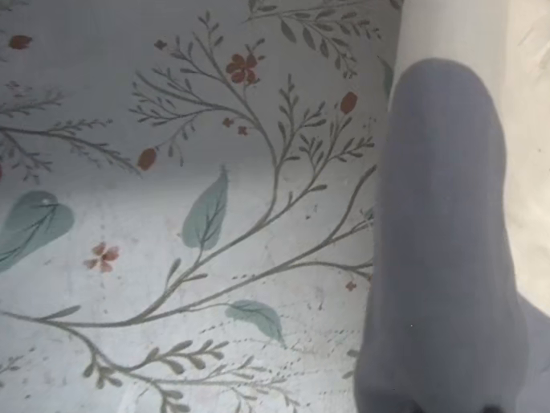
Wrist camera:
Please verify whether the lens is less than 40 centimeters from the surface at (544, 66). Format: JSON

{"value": true}

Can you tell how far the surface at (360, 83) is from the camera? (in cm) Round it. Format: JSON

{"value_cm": 25}

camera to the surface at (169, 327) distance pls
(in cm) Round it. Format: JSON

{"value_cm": 24}

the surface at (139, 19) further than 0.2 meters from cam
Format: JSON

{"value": true}

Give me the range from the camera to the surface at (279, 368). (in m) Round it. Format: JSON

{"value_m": 0.24}

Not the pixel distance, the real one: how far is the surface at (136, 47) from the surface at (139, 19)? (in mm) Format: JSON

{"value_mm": 11}

